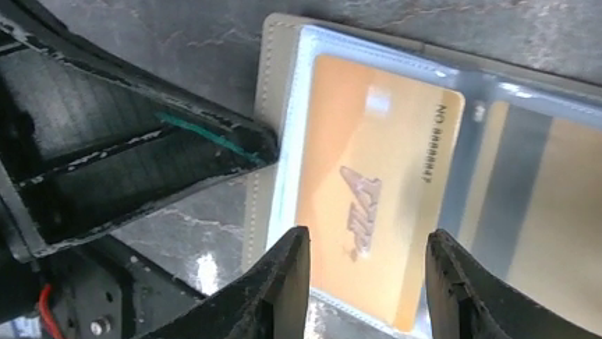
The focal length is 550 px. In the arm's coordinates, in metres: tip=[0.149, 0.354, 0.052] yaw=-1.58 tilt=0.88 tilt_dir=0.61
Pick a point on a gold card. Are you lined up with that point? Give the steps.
Gold card: at (381, 134)
Going straight down, the gripper lands at: (422, 215)
Error right in the image ~ -0.013 m
Error up in the image ~ 0.026 m
Image right, in the arm's axes = (cos(yaw), sin(yaw)) = (cos(-1.58), sin(-1.58)) = (-0.009, -1.000)
Image up, in the arm's axes = (-sin(yaw), cos(yaw)) = (1.000, -0.009)
Move = error right * image right + error up * image up = -0.013 * (-0.009, -1.000) + 0.026 * (1.000, -0.009) = (0.026, 0.013) m
Target = tip + move = (0.149, 0.354) + (0.026, 0.013) = (0.175, 0.367) m
Length of the move = sqrt(0.026**2 + 0.013**2) = 0.029 m
Lined up (within 0.02 m)? 0.029 >= 0.02, so no
